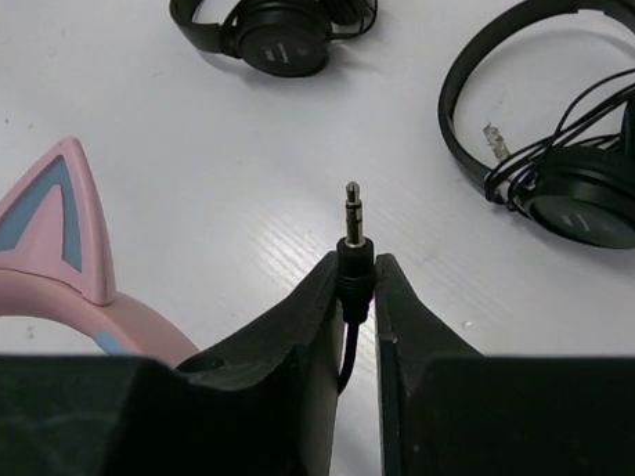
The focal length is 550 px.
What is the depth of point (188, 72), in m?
0.432
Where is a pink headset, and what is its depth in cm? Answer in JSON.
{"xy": [35, 260], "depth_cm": 14.8}
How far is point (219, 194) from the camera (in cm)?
38.1
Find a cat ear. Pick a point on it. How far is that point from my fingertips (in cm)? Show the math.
Where the fingertips would meet: pixel (360, 265), depth: about 14.9 cm
Cat ear: pixel (44, 230), depth: about 15.1 cm
Ahead = object depth - fingertip depth = 15.1 - 14.9 = 0.2 cm
Right of the fingertips: about -8.9 cm
Down from the fingertips: about -0.9 cm
Total distance = sqrt(ahead^2 + right^2 + down^2) = sqrt(0.2^2 + (-8.9)^2 + (-0.9)^2) = 8.9 cm
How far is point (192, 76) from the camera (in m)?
0.430
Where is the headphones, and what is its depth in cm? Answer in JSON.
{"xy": [601, 191], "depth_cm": 27.0}
